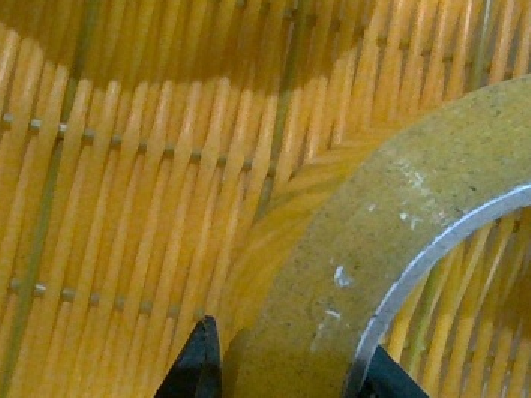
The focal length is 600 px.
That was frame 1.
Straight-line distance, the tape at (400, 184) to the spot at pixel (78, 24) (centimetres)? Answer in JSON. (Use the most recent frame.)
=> {"value_cm": 8.0}
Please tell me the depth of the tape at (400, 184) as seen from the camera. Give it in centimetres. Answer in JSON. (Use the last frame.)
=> {"value_cm": 8.2}
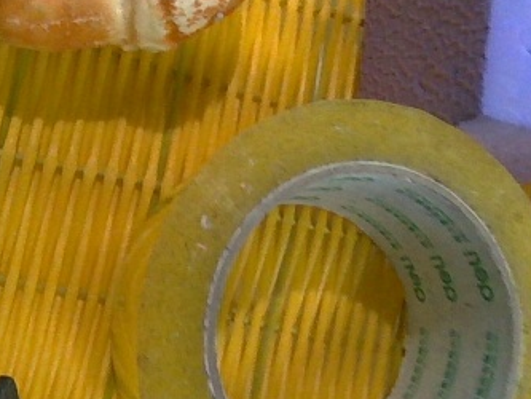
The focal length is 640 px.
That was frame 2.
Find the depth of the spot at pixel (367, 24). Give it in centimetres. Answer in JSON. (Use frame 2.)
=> {"value_cm": 21.1}
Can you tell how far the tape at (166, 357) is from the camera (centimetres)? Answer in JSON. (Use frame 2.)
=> {"value_cm": 12.8}
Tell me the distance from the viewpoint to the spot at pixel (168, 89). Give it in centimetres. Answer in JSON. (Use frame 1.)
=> {"value_cm": 12.9}
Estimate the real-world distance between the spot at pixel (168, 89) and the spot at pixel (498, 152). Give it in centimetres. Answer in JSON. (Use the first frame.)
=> {"value_cm": 7.2}
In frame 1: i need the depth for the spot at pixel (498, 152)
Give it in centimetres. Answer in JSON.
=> {"value_cm": 8.4}
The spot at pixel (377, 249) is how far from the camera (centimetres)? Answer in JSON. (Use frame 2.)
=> {"value_cm": 20.7}
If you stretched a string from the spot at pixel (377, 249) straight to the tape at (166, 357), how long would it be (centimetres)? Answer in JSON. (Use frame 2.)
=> {"value_cm": 9.8}
